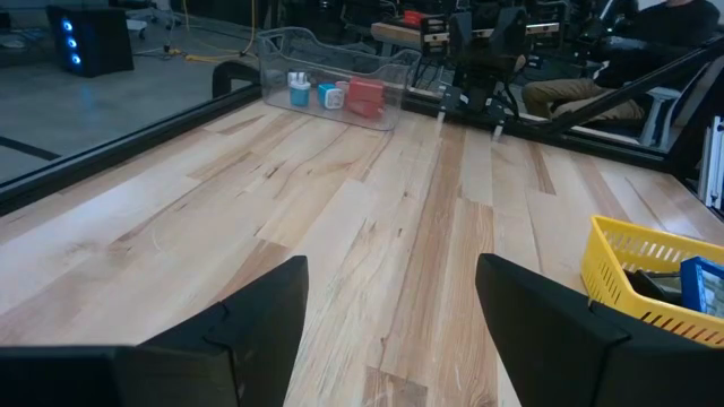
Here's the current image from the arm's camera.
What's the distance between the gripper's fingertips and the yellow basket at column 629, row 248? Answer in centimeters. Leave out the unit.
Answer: 32.7
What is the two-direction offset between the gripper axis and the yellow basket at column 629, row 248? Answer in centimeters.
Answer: 23.5 right, then 9.5 down
